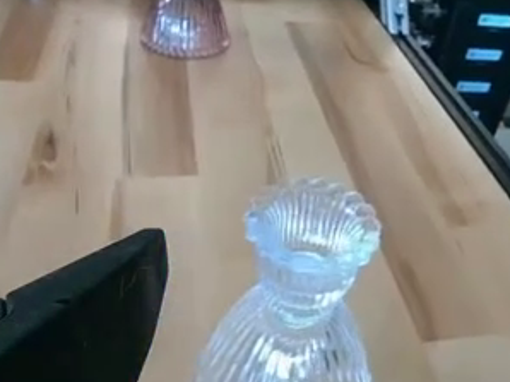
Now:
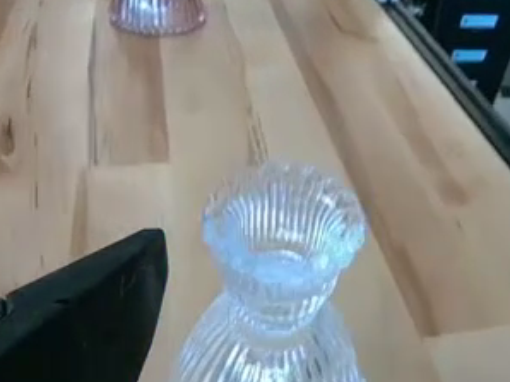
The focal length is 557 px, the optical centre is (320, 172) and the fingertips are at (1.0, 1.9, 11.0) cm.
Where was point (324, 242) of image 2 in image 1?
[345, 245]
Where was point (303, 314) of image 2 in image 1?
[325, 305]
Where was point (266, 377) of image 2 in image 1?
[288, 364]
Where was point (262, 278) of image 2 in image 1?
[296, 270]
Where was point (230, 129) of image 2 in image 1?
[251, 148]
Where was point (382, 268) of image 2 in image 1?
[389, 280]
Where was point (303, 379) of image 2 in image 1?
[322, 367]
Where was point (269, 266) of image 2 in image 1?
[301, 260]
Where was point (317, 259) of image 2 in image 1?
[340, 258]
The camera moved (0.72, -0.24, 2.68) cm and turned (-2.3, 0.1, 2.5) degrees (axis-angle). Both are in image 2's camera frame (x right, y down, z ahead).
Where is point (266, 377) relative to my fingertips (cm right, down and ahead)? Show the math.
In image 1: (288, 364)
Lens distortion: small
Without the rotation = (288, 364) rotated by (2.3, -0.1, -2.5) degrees = (295, 341)
Disparity in y = 341 - 377 = -36 px
Pixels from centre = 341 - 172 = 169 px
Depth = (focal length · move down - pixels from centre · move ahead) / disparity = (557 · (-0.24) - 169 · 2.68) / (-36) = (-133.68 - 452.92) / (-36) = -586.6 / (-36) = 16.3 cm
Right of the camera = (x - centre x) · depth / focal length = (266 - 320) · 16.3 / 557 = -1.6 cm
Down from the camera = (y - centre y) · depth / focal length = (377 - 172) · 16.3 / 557 = 6.0 cm
Offset = (right, down, depth) - fingertips = (-1.6, 6.0, 16.3) - (1.0, 1.9, 11.0) = (-2.6, 4.1, 5.3) cm
Would closing now pinch that exact spot? no
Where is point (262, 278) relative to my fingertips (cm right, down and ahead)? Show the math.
In image 1: (296, 270)
Lens distortion: small
Without the rotation = (296, 270) rotated by (2.3, -0.1, -2.5) degrees = (299, 248)
Disparity in x = 299 - 262 = 37 px
Pixels from centre = 299 - 320 = -21 px
Depth = (focal length · move right - pixels from centre · move ahead) / disparity = (557 · 0.72 - (-21) · 2.68) / 37 = (401.04 - (-56.28)) / 37 = 457.32 / 37 = 12.4 cm
Right of the camera = (x - centre x) · depth / focal length = (262 - 320) · 12.4 / 557 = -1.3 cm
Down from the camera = (y - centre y) · depth / focal length = (278 - 172) · 12.4 / 557 = 2.4 cm
Offset = (right, down, depth) - fingertips = (-1.3, 2.4, 12.4) - (1.0, 1.9, 11.0) = (-2.3, 0.5, 1.4) cm
Would closing now pinch that exact spot? maybe
